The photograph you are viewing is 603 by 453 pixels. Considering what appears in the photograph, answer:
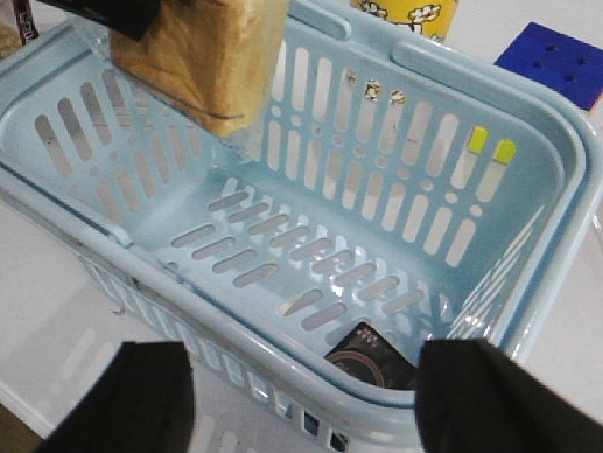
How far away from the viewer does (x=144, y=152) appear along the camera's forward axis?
44.3cm

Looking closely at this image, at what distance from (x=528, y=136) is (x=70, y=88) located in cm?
27.9

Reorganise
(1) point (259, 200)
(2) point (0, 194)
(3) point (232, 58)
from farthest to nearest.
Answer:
(1) point (259, 200), (2) point (0, 194), (3) point (232, 58)

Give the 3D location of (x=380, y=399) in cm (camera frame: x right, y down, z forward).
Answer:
(3.1, 6.7, 22.2)

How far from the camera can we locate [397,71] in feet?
1.200

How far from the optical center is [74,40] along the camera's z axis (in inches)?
13.70

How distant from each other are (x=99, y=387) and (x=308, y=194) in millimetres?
406

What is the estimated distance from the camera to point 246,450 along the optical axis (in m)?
0.388

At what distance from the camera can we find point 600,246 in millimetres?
502

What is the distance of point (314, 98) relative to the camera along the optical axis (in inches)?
16.60

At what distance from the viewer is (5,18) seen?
1.714ft

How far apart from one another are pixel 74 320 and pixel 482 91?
33.3cm

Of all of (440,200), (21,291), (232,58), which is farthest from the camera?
(21,291)

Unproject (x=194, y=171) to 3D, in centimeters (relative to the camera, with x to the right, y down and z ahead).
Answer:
(-9.5, -4.9, 50.6)

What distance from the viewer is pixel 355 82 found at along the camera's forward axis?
0.389 meters

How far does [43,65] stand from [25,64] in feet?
0.038

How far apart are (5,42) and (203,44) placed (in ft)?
1.239

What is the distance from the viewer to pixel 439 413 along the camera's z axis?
9.7cm

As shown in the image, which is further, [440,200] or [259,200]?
[259,200]

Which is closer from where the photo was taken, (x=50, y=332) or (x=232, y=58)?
(x=232, y=58)

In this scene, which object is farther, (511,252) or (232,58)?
(511,252)

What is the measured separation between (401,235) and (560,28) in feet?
1.312

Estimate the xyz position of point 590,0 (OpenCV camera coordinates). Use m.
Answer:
(0.359, -0.281, 0.728)
